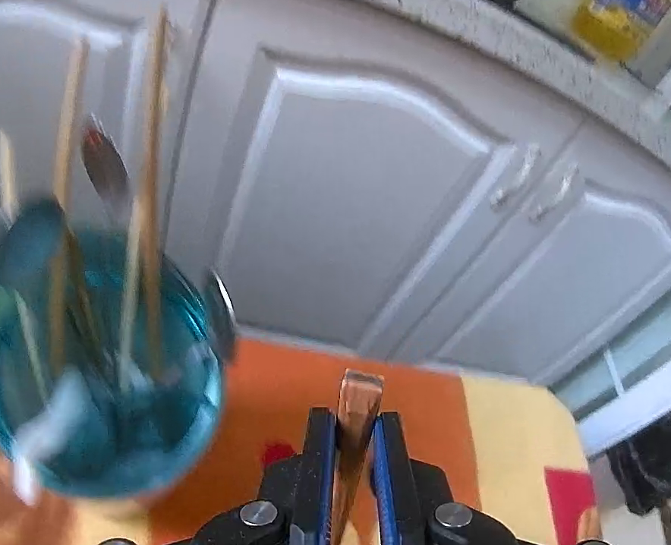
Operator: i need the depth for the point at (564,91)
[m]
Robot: 0.450 m
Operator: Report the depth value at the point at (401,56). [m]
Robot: 0.454 m
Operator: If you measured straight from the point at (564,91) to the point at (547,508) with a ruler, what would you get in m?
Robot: 0.433 m
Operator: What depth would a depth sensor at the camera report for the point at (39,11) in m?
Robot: 0.375 m
